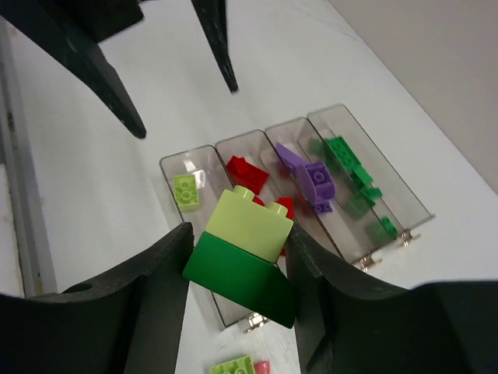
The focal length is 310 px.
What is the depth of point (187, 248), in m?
0.129
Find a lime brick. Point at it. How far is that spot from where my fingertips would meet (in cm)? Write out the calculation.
Where the fingertips would meet: at (239, 229), depth: about 14.9 cm
Lime brick: at (258, 229), depth: about 12.7 cm
Forward = object depth - fingertip depth = 12.7 - 14.9 = -2.2 cm
Right of the fingertips: about 0.9 cm
Down from the fingertips: about -0.3 cm
Total distance = sqrt(forward^2 + right^2 + down^2) = sqrt((-2.2)^2 + 0.9^2 + (-0.3)^2) = 2.4 cm
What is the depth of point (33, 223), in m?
0.401
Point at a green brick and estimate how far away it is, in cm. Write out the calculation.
Pixel: (236, 274)
Edge pixels: (235, 301), (257, 257)
Size in the image = sqrt((257 - 235)^2 + (301 - 257)^2) = 49 px
Actual size: about 1.9 cm
Distance from the camera = focal length * actual size / size in the image = 310 * 1.9 / 49 = 12.0 cm
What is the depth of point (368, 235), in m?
0.463
